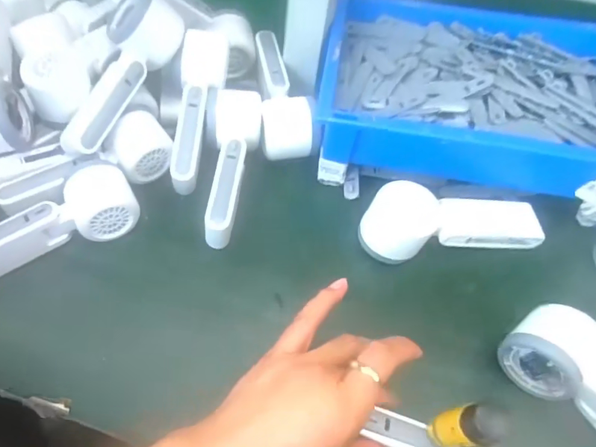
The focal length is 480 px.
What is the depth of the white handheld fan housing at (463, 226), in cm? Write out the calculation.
Endpoints: (358, 227), (532, 207)
Actual span ~ 16.3 cm
Span in pixels = sqrt((532 - 358)**2 + (227 - 207)**2) = 175 px
Distance = focal length * actual span / span in pixels = 480 * 16.3 / 175 = 44.7 cm
